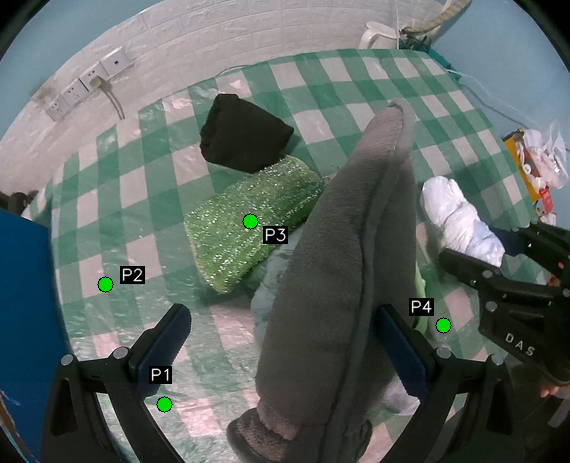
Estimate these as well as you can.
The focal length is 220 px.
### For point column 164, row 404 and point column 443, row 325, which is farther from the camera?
Probably point column 443, row 325.

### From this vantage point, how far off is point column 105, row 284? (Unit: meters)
Looks like 0.143 meters.

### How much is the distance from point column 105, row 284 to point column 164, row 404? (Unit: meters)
Somewhere around 0.113 meters.

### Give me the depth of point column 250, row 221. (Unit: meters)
0.134 meters or so.

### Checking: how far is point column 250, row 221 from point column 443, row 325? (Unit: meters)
My estimate is 0.177 meters.

